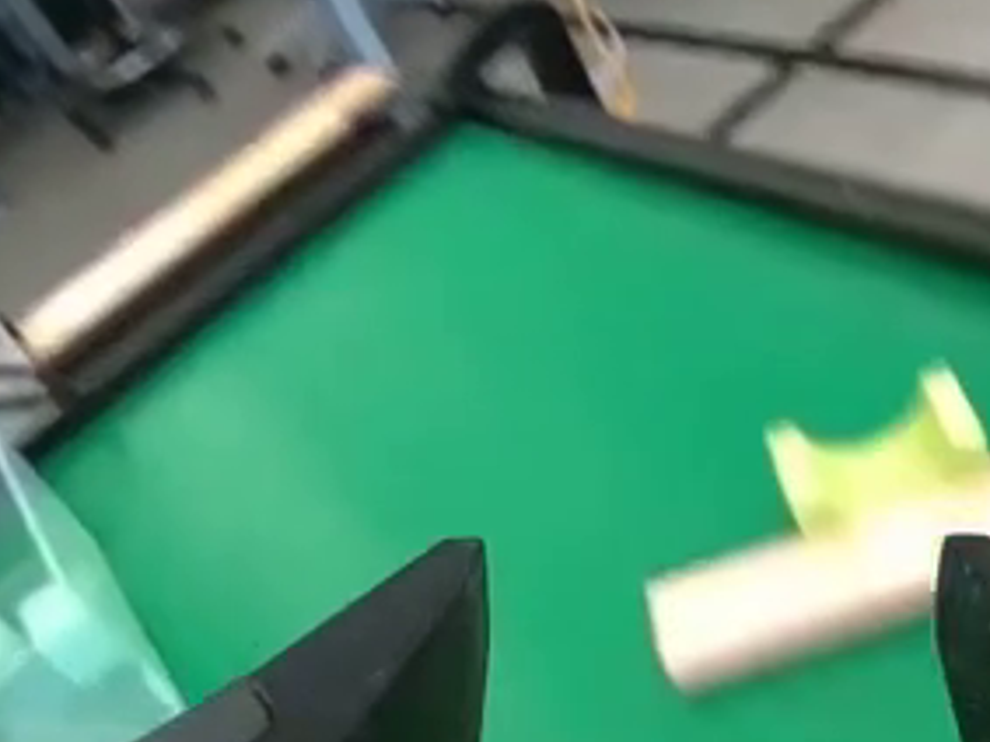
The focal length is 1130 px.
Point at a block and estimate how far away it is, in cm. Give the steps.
Position in the image: (897, 453)
Endpoints: (782, 486), (975, 413)
Apparent span = sqrt((975 - 782)**2 + (486 - 413)**2) = 206 px
Physical span ~ 6.1 cm
Depth = focal length * physical span / apparent span = 1130 * 6.1 / 206 = 33.5 cm
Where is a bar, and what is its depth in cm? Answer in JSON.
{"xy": [851, 593], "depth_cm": 32.5}
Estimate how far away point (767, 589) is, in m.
0.336
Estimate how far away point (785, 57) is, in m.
2.343
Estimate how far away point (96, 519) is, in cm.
53.1
